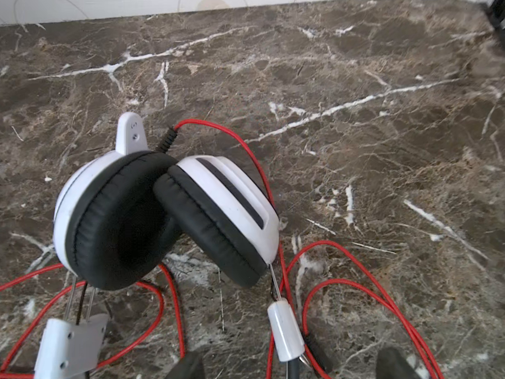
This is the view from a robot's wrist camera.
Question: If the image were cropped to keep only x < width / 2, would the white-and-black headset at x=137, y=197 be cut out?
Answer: no

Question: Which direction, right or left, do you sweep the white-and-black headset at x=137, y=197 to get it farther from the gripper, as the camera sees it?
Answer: left

